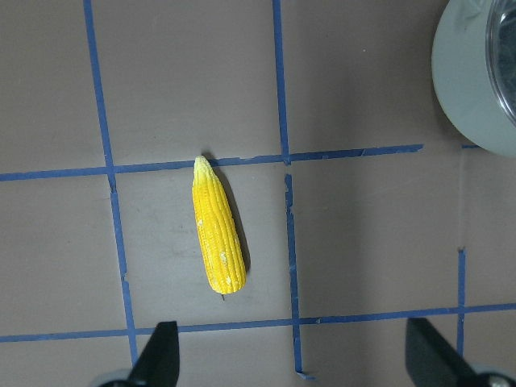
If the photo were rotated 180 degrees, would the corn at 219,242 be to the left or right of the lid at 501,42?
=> right
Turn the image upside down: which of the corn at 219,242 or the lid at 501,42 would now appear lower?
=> the lid
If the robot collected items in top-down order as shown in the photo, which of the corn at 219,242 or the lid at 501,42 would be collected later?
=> the corn
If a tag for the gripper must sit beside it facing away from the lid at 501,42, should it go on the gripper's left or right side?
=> left
